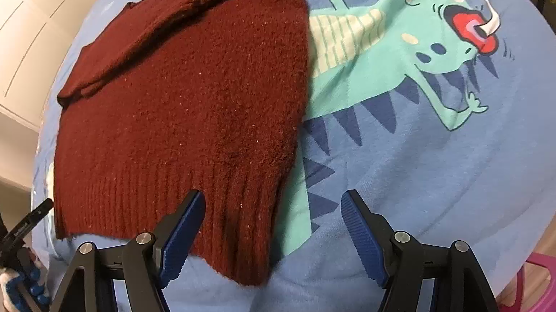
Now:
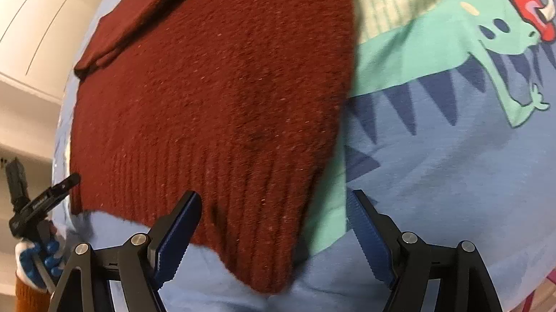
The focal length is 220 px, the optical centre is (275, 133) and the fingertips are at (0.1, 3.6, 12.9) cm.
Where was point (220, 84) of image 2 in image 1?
[202, 115]
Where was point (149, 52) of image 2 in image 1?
[136, 86]
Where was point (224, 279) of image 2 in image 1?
[210, 285]
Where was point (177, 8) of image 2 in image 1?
[161, 47]
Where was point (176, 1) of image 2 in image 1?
[160, 40]
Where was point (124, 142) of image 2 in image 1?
[114, 167]
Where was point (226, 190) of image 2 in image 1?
[210, 200]
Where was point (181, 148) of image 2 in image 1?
[169, 169]
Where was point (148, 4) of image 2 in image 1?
[135, 41]
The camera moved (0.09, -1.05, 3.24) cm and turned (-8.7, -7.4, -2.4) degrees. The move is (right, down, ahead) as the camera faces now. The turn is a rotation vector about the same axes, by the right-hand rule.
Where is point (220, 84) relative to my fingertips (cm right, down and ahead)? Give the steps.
Match in image 1: (202, 115)
Lens distortion: too large to triangulate
Depth by eye ≈ 13.9 cm
Right of the camera ≈ -3.6 cm
Down from the camera ≈ -3.2 cm
Offset = (right, down, depth) − fingertips = (-3.6, -3.2, 13.9) − (0.1, 3.6, 12.9) = (-3.7, -6.8, 1.0) cm
Between the fingers? no
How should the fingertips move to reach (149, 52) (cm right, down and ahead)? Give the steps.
Match in image 1: (136, 86)
Lens distortion: too large to triangulate
Depth by eye ≈ 19.6 cm
Right of the camera ≈ -13.5 cm
Down from the camera ≈ -8.7 cm
Offset = (right, down, depth) − fingertips = (-13.5, -8.7, 19.6) − (0.1, 3.6, 12.9) = (-13.6, -12.3, 6.7) cm
Between the fingers? no
